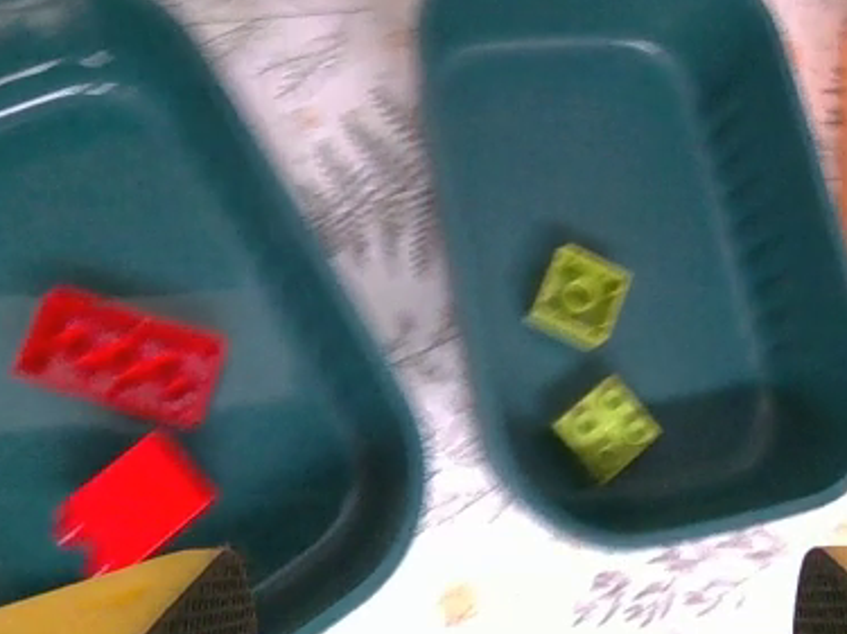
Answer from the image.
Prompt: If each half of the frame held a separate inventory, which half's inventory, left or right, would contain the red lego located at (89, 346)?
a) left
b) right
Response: a) left

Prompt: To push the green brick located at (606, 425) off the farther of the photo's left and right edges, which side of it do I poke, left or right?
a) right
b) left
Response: a) right

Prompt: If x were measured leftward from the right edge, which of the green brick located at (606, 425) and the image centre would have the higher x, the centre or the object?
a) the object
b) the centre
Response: b) the centre

